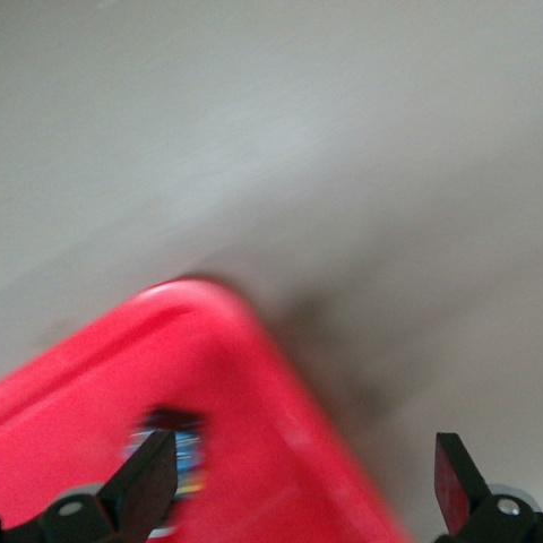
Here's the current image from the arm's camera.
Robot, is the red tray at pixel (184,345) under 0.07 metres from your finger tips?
no
